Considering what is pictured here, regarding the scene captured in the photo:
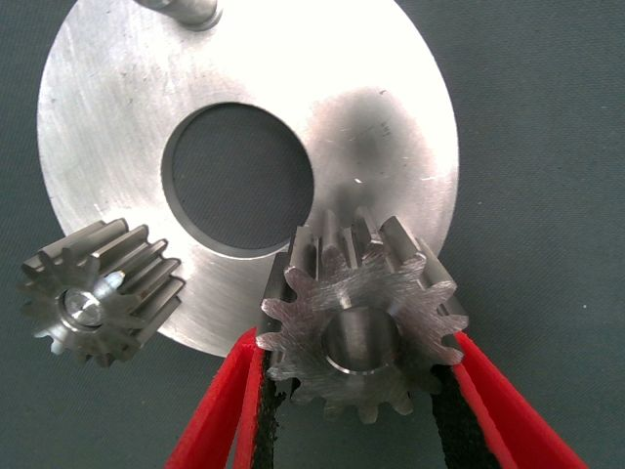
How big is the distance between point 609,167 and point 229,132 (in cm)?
12.0

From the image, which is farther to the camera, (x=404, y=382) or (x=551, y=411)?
(x=551, y=411)

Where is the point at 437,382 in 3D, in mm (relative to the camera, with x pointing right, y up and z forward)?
(25, -29, 76)

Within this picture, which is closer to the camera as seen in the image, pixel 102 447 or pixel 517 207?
pixel 517 207

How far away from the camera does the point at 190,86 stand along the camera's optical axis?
0.372 ft

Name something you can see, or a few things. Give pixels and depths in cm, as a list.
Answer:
- steel gear [358, 312]: 7.5 cm

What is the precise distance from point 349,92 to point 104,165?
8.4 cm

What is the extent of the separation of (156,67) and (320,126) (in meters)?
0.052

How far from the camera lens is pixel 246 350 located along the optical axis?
0.267 ft

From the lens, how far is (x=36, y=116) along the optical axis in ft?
0.413

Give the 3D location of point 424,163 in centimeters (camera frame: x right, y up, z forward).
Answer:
(3.3, 2.3, 11.4)

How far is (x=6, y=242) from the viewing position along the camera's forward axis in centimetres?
14.5

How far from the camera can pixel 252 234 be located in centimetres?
13.4

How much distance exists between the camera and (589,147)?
0.114m

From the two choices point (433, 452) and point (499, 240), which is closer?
point (499, 240)

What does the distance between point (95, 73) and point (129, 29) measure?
0.058ft

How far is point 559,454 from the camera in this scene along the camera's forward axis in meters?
0.058

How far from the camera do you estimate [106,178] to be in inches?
4.97
